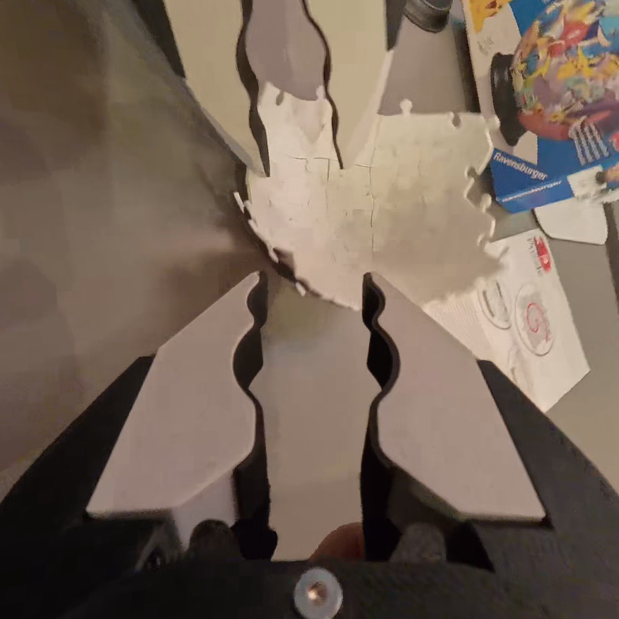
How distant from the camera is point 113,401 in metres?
0.08

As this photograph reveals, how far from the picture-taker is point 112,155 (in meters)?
0.18

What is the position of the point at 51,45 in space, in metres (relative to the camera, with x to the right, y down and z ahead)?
(-0.109, -0.111, 0.176)

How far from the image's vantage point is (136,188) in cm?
18.4

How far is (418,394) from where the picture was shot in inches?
3.28

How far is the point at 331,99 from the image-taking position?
6.51 inches

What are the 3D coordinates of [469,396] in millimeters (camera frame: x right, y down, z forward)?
(33, 18, 83)

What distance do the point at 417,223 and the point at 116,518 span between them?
0.19m

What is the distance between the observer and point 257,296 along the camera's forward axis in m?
0.12

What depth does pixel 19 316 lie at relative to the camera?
150 mm

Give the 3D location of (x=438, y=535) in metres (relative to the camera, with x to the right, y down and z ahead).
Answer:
(0.019, 0.033, 0.058)

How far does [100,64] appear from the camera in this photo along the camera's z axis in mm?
186

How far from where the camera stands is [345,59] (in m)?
0.15
